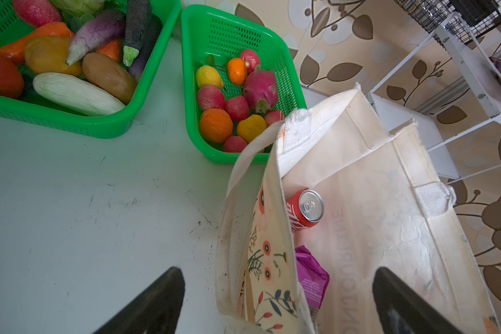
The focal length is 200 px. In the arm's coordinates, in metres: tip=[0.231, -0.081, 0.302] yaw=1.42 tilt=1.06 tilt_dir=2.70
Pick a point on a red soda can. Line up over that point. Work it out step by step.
Red soda can: pixel (304, 205)
Spot straight below the gripper: (195, 287)
Offset right in the image ≈ 0.139 m
Offset up in the image ≈ 0.112 m
Image right, in the arm's axes = (cos(yaw), sin(yaw)) = (cos(1.42), sin(1.42)) = (0.150, 0.989)
Image up, in the arm's axes = (-sin(yaw), cos(yaw)) = (-0.989, 0.150)
Move = offset right × image right + offset up × image up = 0.139 × (0.150, 0.989) + 0.112 × (-0.989, 0.150) = (-0.090, 0.154) m
New position = tip + move = (0.231, -0.081) + (-0.090, 0.154) = (0.141, 0.073) m
Distance to move = √((-0.090)² + 0.154²) = 0.178 m
Lined up before moving (within 0.02 m)? 0.178 ≥ 0.02, so no
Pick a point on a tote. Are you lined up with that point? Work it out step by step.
Tote: pixel (388, 223)
Spot straight below the gripper: (195, 287)
Offset right in the image ≈ 0.216 m
Offset up in the image ≈ 0.069 m
Image right, in the arm's axes = (cos(yaw), sin(yaw)) = (cos(1.42), sin(1.42)) = (0.150, 0.989)
Image up, in the arm's axes = (-sin(yaw), cos(yaw)) = (-0.989, 0.150)
Move = offset right × image right + offset up × image up = 0.216 × (0.150, 0.989) + 0.069 × (-0.989, 0.150) = (-0.036, 0.224) m
New position = tip + move = (0.231, -0.081) + (-0.036, 0.224) = (0.195, 0.143) m
Distance to move = √((-0.036)² + 0.224²) = 0.227 m
Lined up (within 0.02 m)? 0.227 ≥ 0.02, so no
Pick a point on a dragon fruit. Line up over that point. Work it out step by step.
Dragon fruit: pixel (261, 87)
Spot straight below the gripper: (195, 287)
Offset right in the image ≈ 0.057 m
Offset up in the image ≈ 0.365 m
Image right, in the arm's axes = (cos(yaw), sin(yaw)) = (cos(1.42), sin(1.42)) = (0.150, 0.989)
Image up, in the arm's axes = (-sin(yaw), cos(yaw)) = (-0.989, 0.150)
Move = offset right × image right + offset up × image up = 0.057 × (0.150, 0.989) + 0.365 × (-0.989, 0.150) = (-0.352, 0.111) m
New position = tip + move = (0.231, -0.081) + (-0.352, 0.111) = (-0.121, 0.030) m
Distance to move = √((-0.352)² + 0.111²) = 0.369 m
Lined up before moving (within 0.02 m)? 0.369 ≥ 0.02, so no
